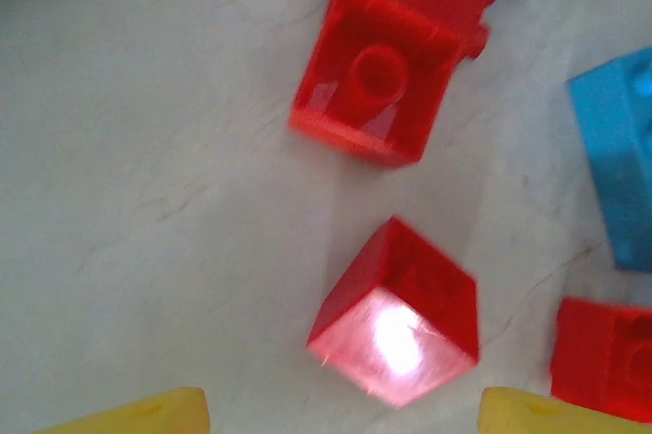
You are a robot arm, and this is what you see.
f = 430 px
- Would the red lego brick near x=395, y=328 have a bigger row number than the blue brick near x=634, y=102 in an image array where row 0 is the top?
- Yes.
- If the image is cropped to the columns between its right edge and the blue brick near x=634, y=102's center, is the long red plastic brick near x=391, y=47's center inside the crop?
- No.
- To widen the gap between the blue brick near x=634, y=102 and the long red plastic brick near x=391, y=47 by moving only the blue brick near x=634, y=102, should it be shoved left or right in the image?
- Right.
